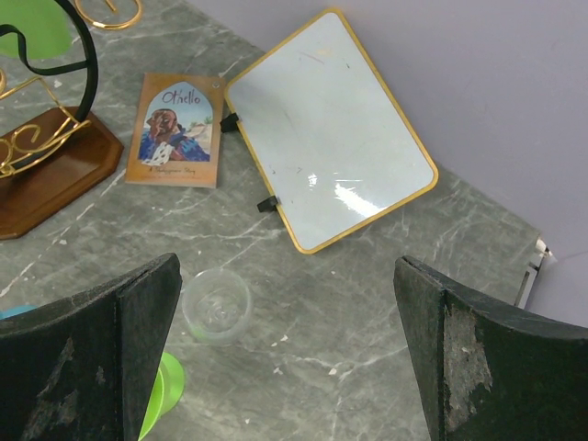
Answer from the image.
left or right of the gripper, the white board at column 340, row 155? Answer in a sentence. The white board at column 340, row 155 lies to the gripper's right.
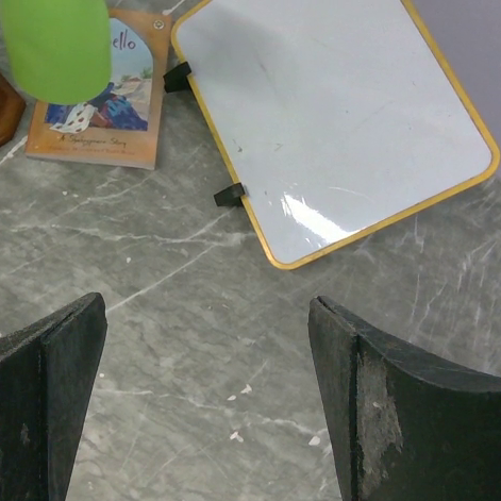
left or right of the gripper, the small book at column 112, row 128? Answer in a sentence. The small book at column 112, row 128 lies to the gripper's left.
